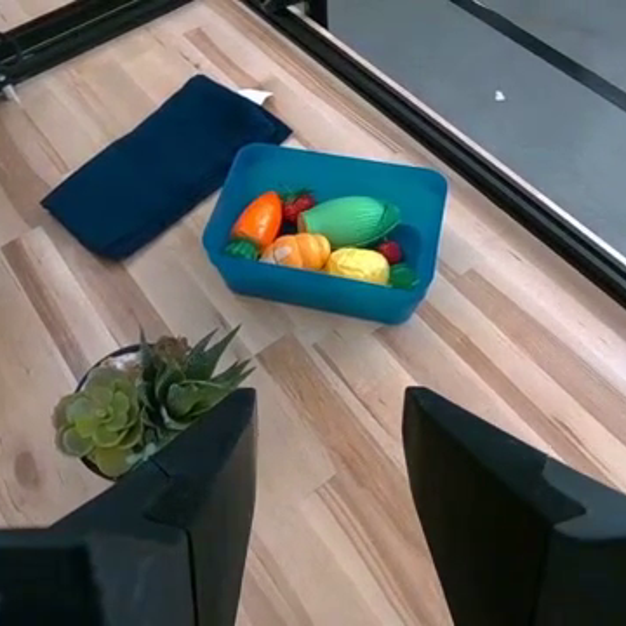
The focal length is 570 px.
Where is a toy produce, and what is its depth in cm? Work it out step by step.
Position in the image: (298, 251)
Edges: (265, 251), (329, 251)
Size in the image = 329 - 265 = 64 px
Physical size: about 5.3 cm
Depth = focal length * physical size / size in the image = 570 * 5.3 / 64 = 47.2 cm
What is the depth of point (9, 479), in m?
0.436
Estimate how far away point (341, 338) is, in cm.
48.1
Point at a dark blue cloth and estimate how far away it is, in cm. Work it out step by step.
Position in the image: (146, 179)
Edges: (77, 237), (249, 100)
Size in the image = sqrt((249 - 77)^2 + (237 - 100)^2) = 220 px
Physical size: about 23.1 cm
Depth = focal length * physical size / size in the image = 570 * 23.1 / 220 = 59.9 cm
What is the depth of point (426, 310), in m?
0.490
